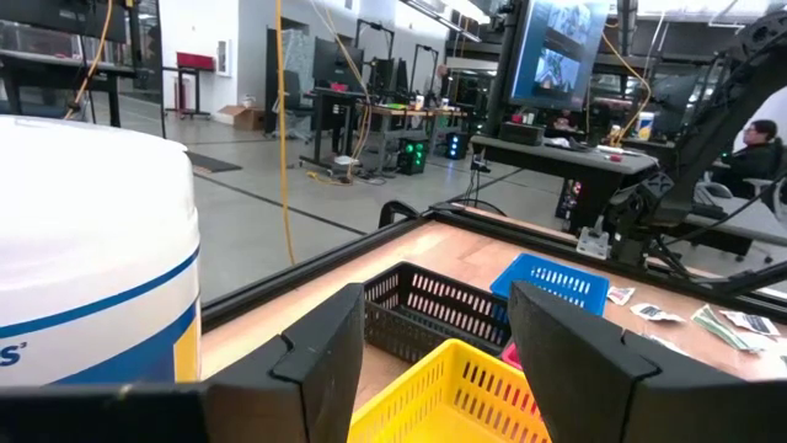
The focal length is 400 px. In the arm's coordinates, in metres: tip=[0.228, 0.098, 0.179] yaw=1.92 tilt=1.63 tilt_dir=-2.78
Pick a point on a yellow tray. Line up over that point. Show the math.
Yellow tray: pixel (458, 400)
Going straight down, the gripper lands: below the picture
Gap right in the picture ≈ 0.064 m
Gap up in the picture ≈ 0.169 m
Picture right, in the arm's axes = (cos(yaw), sin(yaw)) = (cos(1.92), sin(1.92)) = (-0.342, 0.940)
Picture up, in the arm's axes = (-sin(yaw), cos(yaw)) = (-0.940, -0.342)
Move = gap right × picture right + gap up × picture up = 0.064 × (-0.342, 0.940) + 0.169 × (-0.940, -0.342) = (-0.181, 0.002) m
Goal = tip + move = (0.228, 0.098) + (-0.181, 0.002) = (0.047, 0.100) m
Distance to move = √((-0.181)² + 0.002²) = 0.181 m
Already lined up (within 0.02 m)? 0.181 ≥ 0.02, so no
